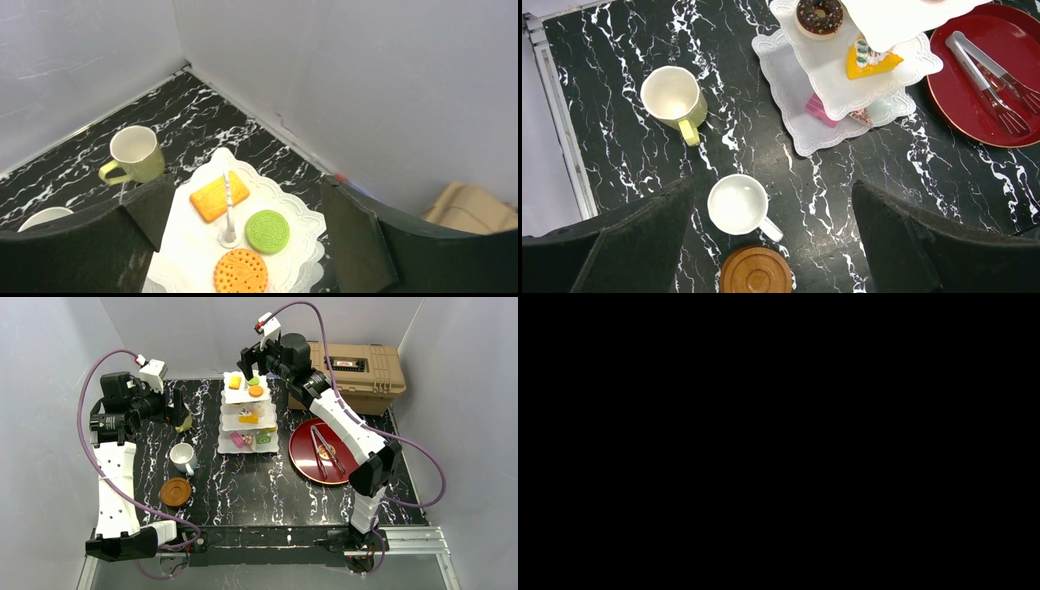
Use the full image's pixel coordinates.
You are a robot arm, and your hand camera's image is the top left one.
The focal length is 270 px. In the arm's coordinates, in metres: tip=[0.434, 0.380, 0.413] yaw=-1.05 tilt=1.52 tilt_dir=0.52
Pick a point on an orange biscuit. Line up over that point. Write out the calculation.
Orange biscuit: at (218, 197)
Spot straight below the gripper: (241, 248)
Gap right in the image ≈ -0.025 m
Gap up in the image ≈ 0.051 m
Image right, in the arm's axes = (cos(yaw), sin(yaw)) = (cos(-1.05), sin(-1.05)) = (0.498, -0.867)
Image up, in the arm's axes = (-sin(yaw), cos(yaw)) = (0.867, 0.498)
Move = gap right · image right + gap up · image up = -0.025 · (0.498, -0.867) + 0.051 · (0.867, 0.498) = (0.032, 0.047) m
Goal = tip + move = (0.434, 0.380) + (0.032, 0.047) = (0.466, 0.427) m
Length of the move = √(0.032² + 0.047²) = 0.057 m
Lined up already (within 0.02 m)? 0.057 ≥ 0.02, so no
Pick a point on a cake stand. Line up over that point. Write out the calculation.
Cake stand: at (183, 256)
Spot straight below the gripper: (241, 248)
Gap right in the image ≈ -0.055 m
Gap up in the image ≈ -0.007 m
Image right, in the arm's axes = (cos(yaw), sin(yaw)) = (cos(-1.05), sin(-1.05)) = (0.498, -0.867)
Image up, in the arm's axes = (-sin(yaw), cos(yaw)) = (0.867, 0.498)
Move = gap right · image right + gap up · image up = -0.055 · (0.498, -0.867) + (-0.007) · (0.867, 0.498) = (-0.033, 0.044) m
Goal = tip + move = (0.434, 0.380) + (-0.033, 0.044) = (0.401, 0.424) m
Length of the move = √((-0.033)² + 0.044²) = 0.055 m
Lined up already (within 0.02 m)? 0.055 ≥ 0.02, so no
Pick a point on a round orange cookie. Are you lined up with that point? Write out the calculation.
Round orange cookie: at (240, 272)
Spot straight below the gripper: (241, 248)
Gap right in the image ≈ -0.001 m
Gap up in the image ≈ -0.022 m
Image right, in the arm's axes = (cos(yaw), sin(yaw)) = (cos(-1.05), sin(-1.05)) = (0.498, -0.867)
Image up, in the arm's axes = (-sin(yaw), cos(yaw)) = (0.867, 0.498)
Move = gap right · image right + gap up · image up = -0.001 · (0.498, -0.867) + (-0.022) · (0.867, 0.498) = (-0.020, -0.010) m
Goal = tip + move = (0.434, 0.380) + (-0.020, -0.010) = (0.414, 0.370) m
Length of the move = √((-0.020)² + (-0.010)²) = 0.022 m
Lined up (within 0.02 m)? 0.022 ≥ 0.02, so no
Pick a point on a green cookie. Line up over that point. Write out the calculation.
Green cookie: at (267, 231)
Spot straight below the gripper: (241, 248)
Gap right in the image ≈ 0.024 m
Gap up in the image ≈ 0.016 m
Image right, in the arm's axes = (cos(yaw), sin(yaw)) = (cos(-1.05), sin(-1.05)) = (0.498, -0.867)
Image up, in the arm's axes = (-sin(yaw), cos(yaw)) = (0.867, 0.498)
Move = gap right · image right + gap up · image up = 0.024 · (0.498, -0.867) + 0.016 · (0.867, 0.498) = (0.026, -0.013) m
Goal = tip + move = (0.434, 0.380) + (0.026, -0.013) = (0.460, 0.367) m
Length of the move = √(0.026² + (-0.013)²) = 0.029 m
Lined up already (within 0.02 m)? 0.029 ≥ 0.02, so no
